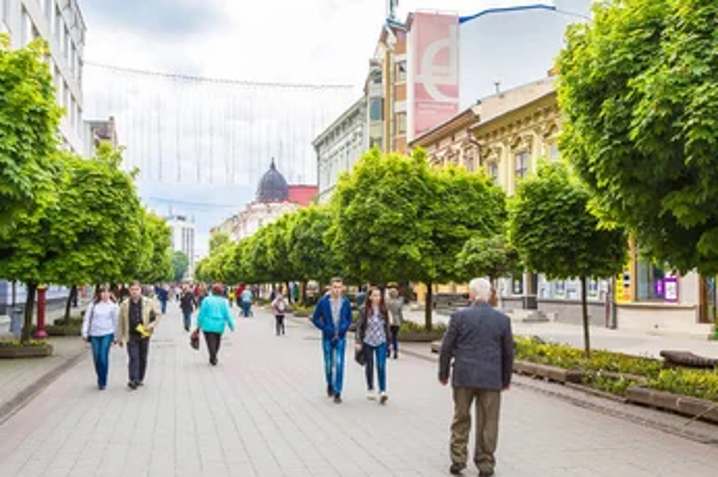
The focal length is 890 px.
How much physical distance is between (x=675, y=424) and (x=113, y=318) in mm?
9324

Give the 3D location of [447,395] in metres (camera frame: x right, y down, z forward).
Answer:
(1.38, 2.45, 13.91)

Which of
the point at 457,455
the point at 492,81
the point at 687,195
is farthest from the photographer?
the point at 492,81

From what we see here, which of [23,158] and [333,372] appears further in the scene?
[333,372]

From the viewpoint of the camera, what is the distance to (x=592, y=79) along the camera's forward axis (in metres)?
10.6

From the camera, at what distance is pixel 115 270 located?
22125 millimetres

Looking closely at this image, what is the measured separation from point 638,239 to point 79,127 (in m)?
56.4

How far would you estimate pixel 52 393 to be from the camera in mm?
14594

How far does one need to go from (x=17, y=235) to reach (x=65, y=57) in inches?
1361

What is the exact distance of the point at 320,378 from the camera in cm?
1644

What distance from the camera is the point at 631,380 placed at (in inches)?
524

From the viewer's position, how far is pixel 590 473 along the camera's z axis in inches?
313

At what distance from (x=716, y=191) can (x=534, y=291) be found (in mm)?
34191

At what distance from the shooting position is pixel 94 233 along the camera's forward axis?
2185 centimetres

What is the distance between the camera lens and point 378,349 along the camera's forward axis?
43.1 ft

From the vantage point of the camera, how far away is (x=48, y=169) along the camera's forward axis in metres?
11.9

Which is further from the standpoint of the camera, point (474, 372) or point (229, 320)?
point (229, 320)

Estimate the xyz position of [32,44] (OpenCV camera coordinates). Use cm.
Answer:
(-437, -259, 1207)

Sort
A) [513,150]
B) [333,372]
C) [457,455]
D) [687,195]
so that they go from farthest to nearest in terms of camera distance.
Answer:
[513,150], [333,372], [687,195], [457,455]

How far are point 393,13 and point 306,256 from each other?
36.9m

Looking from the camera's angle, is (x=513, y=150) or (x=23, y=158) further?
(x=513, y=150)

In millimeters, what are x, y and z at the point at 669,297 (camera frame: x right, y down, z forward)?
(10838, 2068, 31054)

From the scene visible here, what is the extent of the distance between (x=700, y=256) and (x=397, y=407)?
4.58 metres
